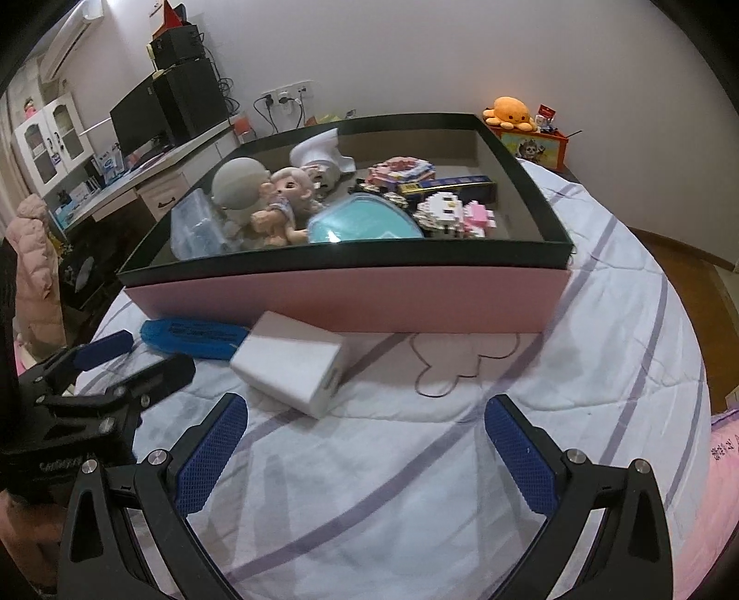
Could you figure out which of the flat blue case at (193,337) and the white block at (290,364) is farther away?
The flat blue case, it's more distant.
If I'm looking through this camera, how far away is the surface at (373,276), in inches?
Approximately 4.7 inches.
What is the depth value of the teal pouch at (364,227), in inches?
5.9 inches from the camera.
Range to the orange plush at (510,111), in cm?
Close to 72.2 centimeters.
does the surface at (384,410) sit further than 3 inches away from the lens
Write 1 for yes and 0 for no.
1
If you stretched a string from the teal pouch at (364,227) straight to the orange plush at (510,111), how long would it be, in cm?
approx 103.7 centimeters
